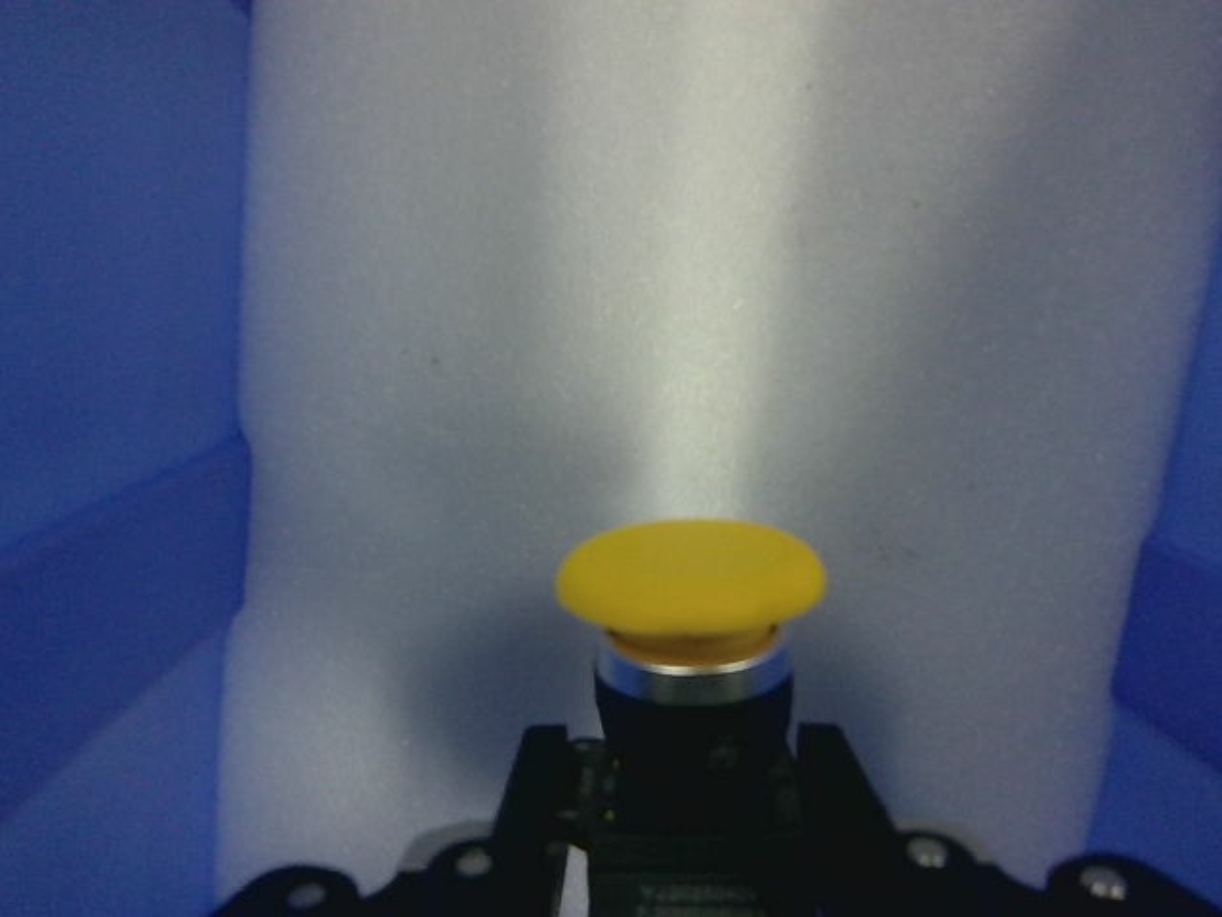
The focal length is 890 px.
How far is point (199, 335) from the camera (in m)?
0.141
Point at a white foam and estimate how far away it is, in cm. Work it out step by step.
Pixel: (833, 272)
Opposite edges: (254, 446), (1165, 446)
Apparent span = 1165 - 254 = 911 px
Real span ~ 17.1 cm
Distance = focal length * real span / apparent span = 890 * 17.1 / 911 = 16.7 cm
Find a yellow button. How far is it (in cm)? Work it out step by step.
Pixel: (701, 581)
Opposite edges: (556, 587), (823, 575)
Apparent span = sqrt((823 - 556)**2 + (587 - 575)**2) = 267 px
Real span ~ 4.1 cm
Distance = focal length * real span / apparent span = 890 * 4.1 / 267 = 13.7 cm
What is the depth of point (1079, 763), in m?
0.180
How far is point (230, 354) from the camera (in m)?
0.153
